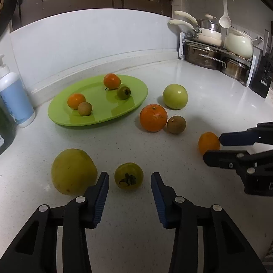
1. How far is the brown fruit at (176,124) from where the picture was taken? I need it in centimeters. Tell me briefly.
The distance from the camera to the brown fruit at (176,124) is 17.7 centimeters.
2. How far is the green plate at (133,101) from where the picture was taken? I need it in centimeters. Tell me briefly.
The distance from the camera to the green plate at (133,101) is 23.2 centimeters.
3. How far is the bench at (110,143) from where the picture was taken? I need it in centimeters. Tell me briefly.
The distance from the camera to the bench at (110,143) is 18.1 centimeters.
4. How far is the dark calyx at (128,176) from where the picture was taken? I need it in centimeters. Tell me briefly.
The distance from the camera to the dark calyx at (128,176) is 11.7 centimeters.
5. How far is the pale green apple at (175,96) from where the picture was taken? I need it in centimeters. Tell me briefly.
The distance from the camera to the pale green apple at (175,96) is 21.5 centimeters.
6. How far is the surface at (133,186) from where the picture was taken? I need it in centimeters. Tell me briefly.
The distance from the camera to the surface at (133,186) is 11.8 centimeters.
